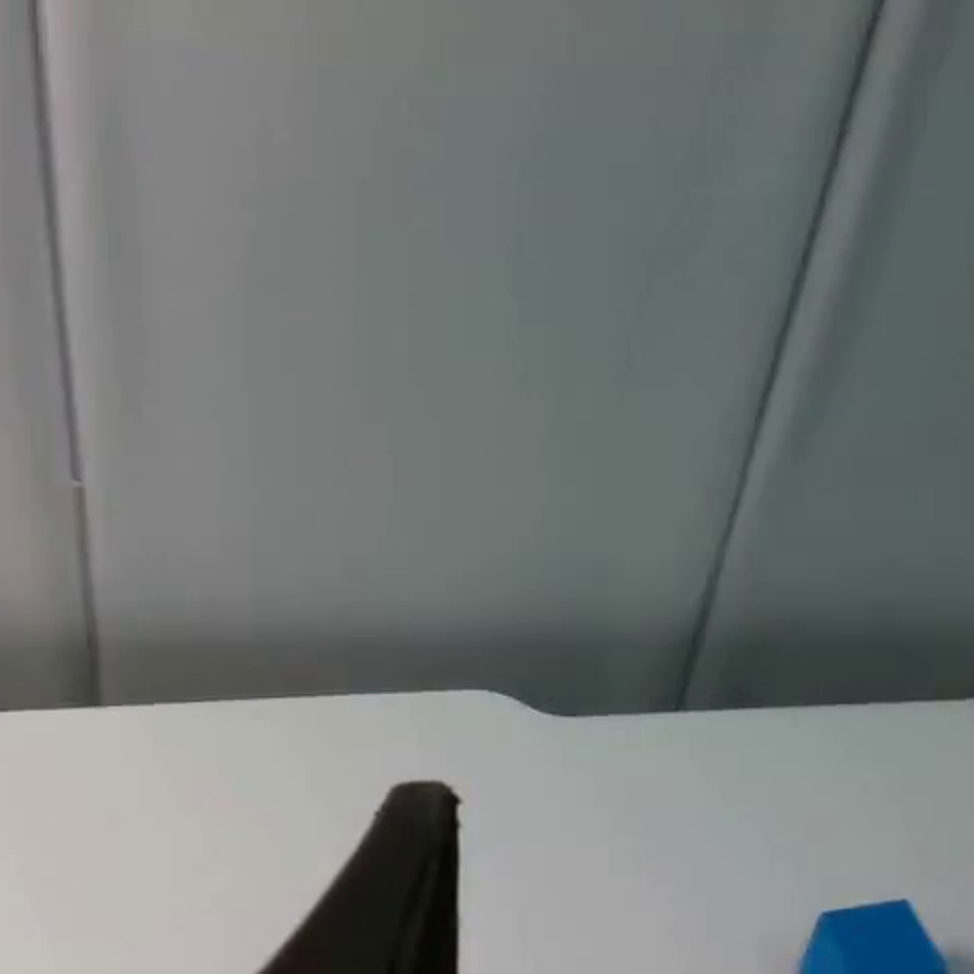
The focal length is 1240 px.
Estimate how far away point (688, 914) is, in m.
0.680
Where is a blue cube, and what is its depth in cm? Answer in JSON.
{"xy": [879, 938], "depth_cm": 61.8}
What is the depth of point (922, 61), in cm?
65.2
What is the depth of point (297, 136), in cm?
62.6
